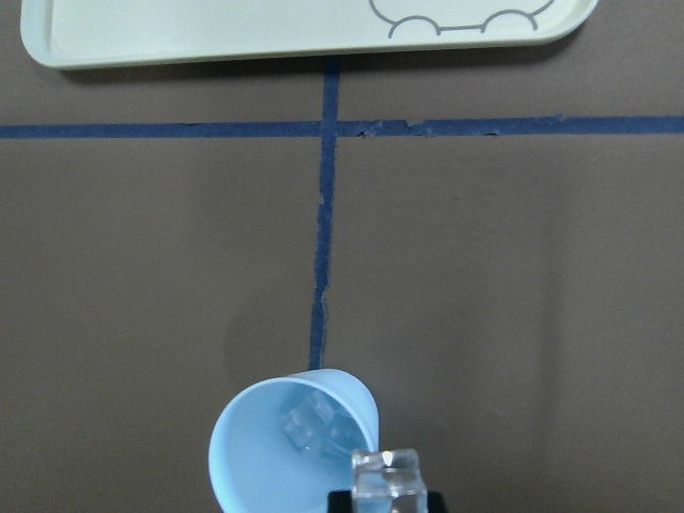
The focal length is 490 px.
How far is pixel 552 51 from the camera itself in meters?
0.281

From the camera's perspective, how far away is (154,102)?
33.3cm

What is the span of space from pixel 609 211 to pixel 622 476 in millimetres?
143

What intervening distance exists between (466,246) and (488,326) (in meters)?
0.047

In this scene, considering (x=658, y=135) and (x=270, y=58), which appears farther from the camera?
(x=270, y=58)

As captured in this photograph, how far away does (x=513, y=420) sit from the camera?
0.276 m

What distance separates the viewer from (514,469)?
27.5cm

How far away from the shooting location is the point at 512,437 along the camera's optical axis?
27.6cm

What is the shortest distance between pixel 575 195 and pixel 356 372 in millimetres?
161

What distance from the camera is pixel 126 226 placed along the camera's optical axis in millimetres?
334

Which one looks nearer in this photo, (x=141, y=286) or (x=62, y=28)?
(x=141, y=286)

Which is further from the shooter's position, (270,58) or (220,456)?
(270,58)

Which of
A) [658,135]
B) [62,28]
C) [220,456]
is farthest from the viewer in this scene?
[62,28]

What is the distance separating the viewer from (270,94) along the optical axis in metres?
0.316

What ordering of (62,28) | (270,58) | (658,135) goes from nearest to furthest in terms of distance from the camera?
(658,135) → (270,58) → (62,28)

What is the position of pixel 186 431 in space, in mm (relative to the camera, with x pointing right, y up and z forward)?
(-101, -113, 317)

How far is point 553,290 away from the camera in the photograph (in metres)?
0.275

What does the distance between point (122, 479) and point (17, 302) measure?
0.473 feet

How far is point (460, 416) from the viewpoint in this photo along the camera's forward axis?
0.282 meters

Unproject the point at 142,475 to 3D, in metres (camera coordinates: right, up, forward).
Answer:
(-0.131, -0.144, 0.322)

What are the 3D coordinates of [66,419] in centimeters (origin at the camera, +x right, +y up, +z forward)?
(-18.9, -11.2, 33.6)

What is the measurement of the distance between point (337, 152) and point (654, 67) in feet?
0.597

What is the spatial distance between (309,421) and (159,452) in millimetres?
107
